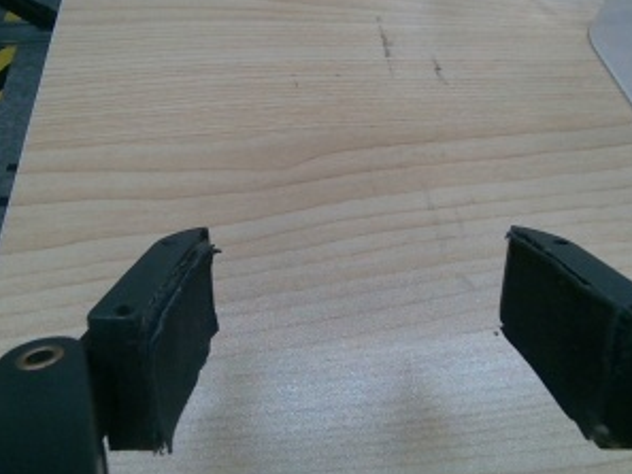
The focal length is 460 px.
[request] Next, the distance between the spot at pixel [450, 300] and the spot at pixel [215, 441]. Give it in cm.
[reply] ~8 centimetres
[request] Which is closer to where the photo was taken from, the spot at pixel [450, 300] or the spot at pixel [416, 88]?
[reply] The spot at pixel [450, 300]
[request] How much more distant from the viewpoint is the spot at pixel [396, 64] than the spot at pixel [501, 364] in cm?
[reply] ~7 centimetres
